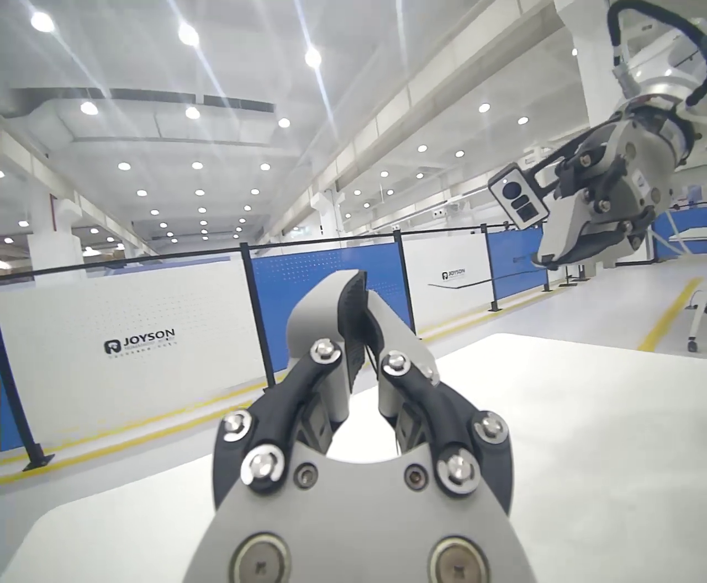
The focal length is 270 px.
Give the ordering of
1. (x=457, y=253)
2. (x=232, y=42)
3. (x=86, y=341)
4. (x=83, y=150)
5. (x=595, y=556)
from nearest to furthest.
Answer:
(x=595, y=556) < (x=86, y=341) < (x=457, y=253) < (x=232, y=42) < (x=83, y=150)

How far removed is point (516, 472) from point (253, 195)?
7259mm

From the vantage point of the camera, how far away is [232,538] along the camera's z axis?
4.6 centimetres

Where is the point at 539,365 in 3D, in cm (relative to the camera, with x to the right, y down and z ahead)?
(35.7, 14.8, 51.5)

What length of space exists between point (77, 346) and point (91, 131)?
4.701 metres

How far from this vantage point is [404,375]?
3.40 inches

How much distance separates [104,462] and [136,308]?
3.083 ft

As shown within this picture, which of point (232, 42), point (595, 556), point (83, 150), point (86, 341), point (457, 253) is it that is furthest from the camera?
point (83, 150)

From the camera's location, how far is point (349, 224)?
6591mm

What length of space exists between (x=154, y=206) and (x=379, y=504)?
26.620 ft

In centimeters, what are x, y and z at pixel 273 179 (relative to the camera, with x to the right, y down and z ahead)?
(-203.1, -263.6, 613.8)

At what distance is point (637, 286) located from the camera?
2.846 metres

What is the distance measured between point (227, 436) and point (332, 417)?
0.129ft

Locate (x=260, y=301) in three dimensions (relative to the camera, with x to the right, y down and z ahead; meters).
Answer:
(-0.742, 0.070, 1.982)

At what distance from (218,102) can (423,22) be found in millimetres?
3477

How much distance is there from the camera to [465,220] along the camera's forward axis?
5478 mm

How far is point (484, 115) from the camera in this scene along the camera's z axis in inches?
185.40

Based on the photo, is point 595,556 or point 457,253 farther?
point 457,253

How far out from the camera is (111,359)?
1.616m

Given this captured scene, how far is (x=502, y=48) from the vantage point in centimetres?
369.7

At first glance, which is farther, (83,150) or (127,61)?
(83,150)

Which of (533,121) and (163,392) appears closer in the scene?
(163,392)

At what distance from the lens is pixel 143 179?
524.3 cm
